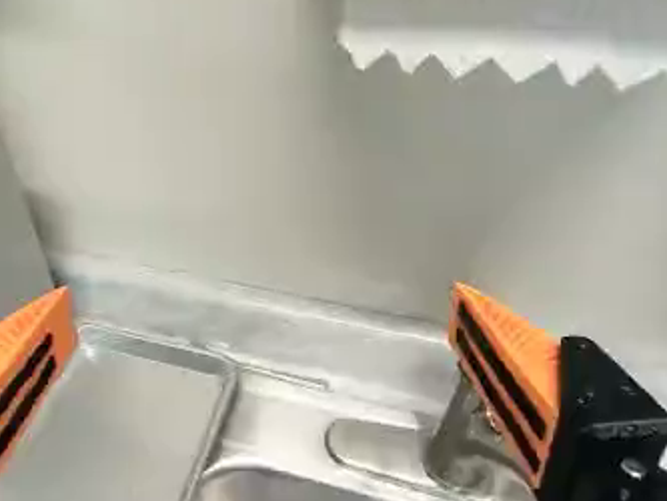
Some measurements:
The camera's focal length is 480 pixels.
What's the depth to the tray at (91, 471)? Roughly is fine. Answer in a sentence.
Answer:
From the look of it, the tray at (91, 471) is 50 cm from the camera.
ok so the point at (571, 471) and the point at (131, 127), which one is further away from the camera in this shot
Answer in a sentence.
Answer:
In this photo, of the point at (571, 471) and the point at (131, 127), the more distant one is the point at (131, 127).
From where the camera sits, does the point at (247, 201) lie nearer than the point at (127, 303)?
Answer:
yep
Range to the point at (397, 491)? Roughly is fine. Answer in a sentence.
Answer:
Seen from the camera, the point at (397, 491) lies at a depth of 53 cm.
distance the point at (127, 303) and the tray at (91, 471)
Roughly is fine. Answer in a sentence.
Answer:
The point at (127, 303) and the tray at (91, 471) are 19 cm apart.
